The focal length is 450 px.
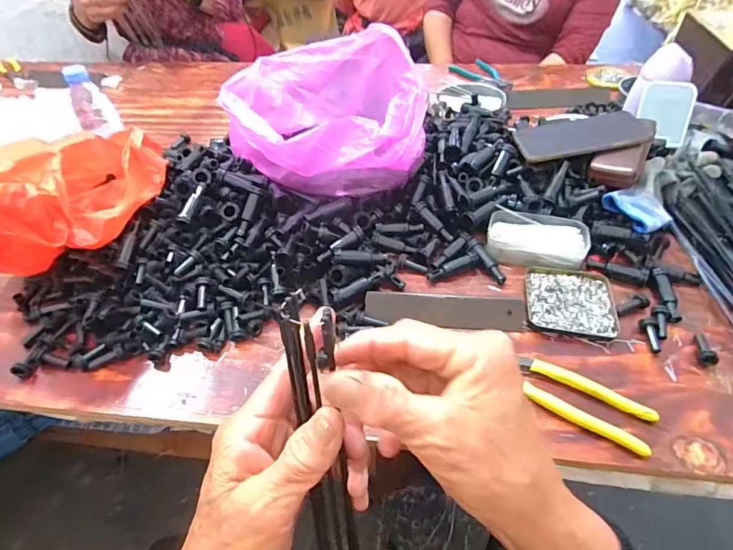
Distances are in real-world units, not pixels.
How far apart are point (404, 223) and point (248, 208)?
20.3 cm

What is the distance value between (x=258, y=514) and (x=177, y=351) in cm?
32.9

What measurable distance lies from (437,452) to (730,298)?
1.628 ft

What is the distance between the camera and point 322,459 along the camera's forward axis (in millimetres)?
221

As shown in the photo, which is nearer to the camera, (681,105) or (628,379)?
(628,379)

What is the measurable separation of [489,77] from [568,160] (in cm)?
43.1

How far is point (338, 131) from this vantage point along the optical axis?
0.54 m

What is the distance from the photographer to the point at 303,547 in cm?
95.2

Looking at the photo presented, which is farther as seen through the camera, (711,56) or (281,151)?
(711,56)

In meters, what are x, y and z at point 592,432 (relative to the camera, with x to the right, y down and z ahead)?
(0.211, 0.146, 0.418)

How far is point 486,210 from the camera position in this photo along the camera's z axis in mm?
587

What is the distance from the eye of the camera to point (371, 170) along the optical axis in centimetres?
57.3

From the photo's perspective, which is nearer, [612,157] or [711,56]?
[612,157]

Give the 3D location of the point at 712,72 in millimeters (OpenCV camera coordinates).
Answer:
(586, -344, 760)

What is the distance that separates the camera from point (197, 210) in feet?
1.88

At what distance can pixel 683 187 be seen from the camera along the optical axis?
2.010 feet

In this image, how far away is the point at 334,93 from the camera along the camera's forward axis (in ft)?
2.09

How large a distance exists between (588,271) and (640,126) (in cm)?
23.2

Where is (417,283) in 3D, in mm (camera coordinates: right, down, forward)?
(63, 11, 557)

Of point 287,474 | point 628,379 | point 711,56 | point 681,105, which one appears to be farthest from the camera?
point 711,56

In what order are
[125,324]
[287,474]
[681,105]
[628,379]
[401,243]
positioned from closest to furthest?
1. [287,474]
2. [628,379]
3. [125,324]
4. [401,243]
5. [681,105]

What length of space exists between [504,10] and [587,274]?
874mm

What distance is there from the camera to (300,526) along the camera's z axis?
97.5 cm
